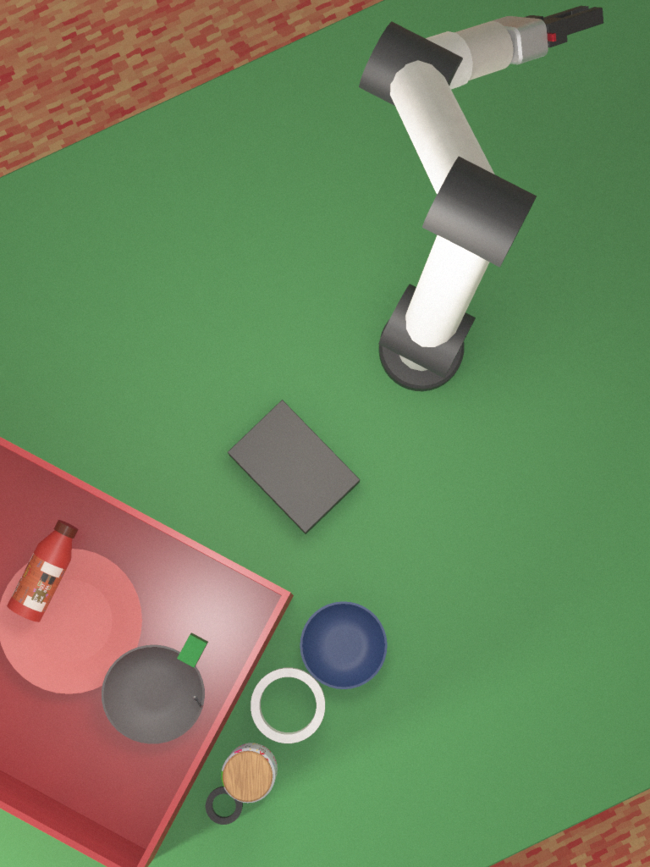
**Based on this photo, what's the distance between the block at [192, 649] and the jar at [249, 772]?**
about 0.18m

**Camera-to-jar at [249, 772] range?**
about 2.35m

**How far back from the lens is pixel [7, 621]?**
about 2.49m

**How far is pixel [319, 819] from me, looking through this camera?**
about 2.48m

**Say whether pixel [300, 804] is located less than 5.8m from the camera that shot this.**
yes

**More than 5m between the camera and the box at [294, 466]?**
no

